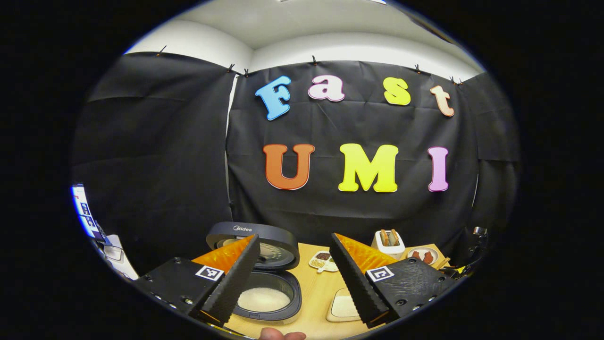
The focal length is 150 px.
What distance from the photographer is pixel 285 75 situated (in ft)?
2.740

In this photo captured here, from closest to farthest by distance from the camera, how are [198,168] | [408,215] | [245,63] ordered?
[408,215]
[198,168]
[245,63]

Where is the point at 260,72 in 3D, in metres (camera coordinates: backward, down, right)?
(-0.883, -0.850, -0.309)

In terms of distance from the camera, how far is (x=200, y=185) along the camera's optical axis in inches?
29.62

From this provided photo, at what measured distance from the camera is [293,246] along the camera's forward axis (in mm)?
255

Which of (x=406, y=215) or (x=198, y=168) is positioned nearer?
(x=406, y=215)

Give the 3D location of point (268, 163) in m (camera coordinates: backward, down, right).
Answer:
(-0.897, -0.055, -0.201)

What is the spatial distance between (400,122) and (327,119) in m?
0.425

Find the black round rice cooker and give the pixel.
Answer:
(264, 297)

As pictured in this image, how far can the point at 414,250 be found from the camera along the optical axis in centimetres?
49.3

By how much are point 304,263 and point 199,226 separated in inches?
26.23

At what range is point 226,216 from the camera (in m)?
0.916

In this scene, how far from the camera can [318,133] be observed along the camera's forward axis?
32.29 inches

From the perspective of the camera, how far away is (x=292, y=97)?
84.3 cm

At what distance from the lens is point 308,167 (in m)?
0.839

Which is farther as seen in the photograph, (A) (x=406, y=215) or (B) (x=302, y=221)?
(B) (x=302, y=221)

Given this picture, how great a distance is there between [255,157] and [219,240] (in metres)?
0.730

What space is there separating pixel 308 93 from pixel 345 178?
616 millimetres
